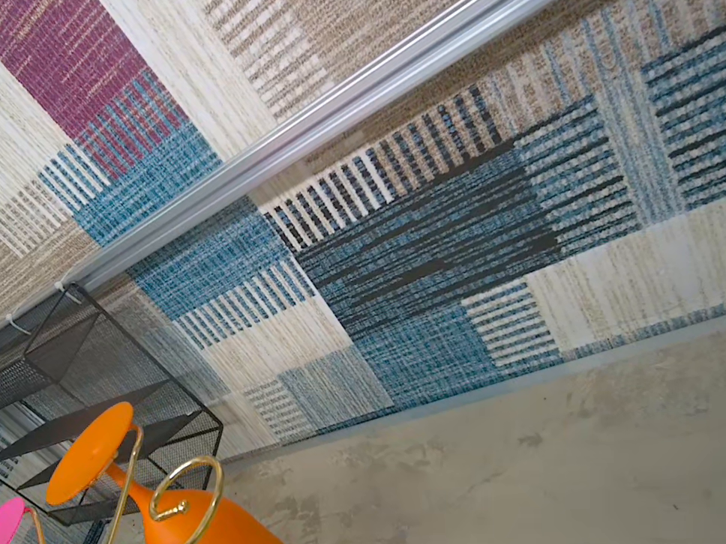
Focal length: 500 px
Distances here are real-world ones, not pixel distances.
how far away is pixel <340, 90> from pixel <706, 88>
About 304 millimeters.
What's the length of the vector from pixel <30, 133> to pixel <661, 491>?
About 703 millimeters.
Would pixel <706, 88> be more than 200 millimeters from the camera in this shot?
Yes.
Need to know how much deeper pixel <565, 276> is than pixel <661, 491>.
About 123 millimeters.
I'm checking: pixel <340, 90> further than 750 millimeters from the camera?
No.
